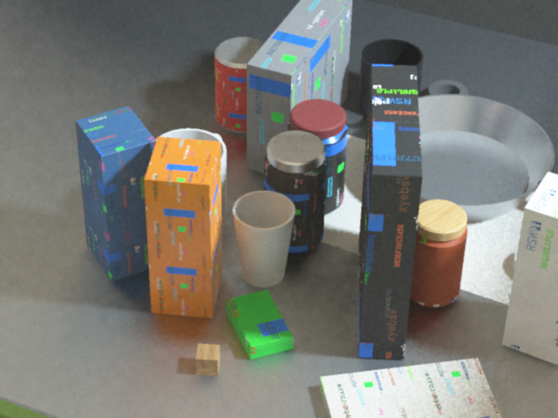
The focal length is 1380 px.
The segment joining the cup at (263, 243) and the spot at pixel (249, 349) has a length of 0.13 m.
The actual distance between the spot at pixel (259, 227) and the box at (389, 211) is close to 0.27 m.
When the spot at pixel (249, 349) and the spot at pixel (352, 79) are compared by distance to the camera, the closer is the spot at pixel (249, 349).
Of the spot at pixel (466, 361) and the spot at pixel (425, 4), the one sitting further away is the spot at pixel (425, 4).
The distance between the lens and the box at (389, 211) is 1.40 m.
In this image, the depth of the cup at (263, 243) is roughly 1.57 m.
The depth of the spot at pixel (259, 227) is 1.63 m.
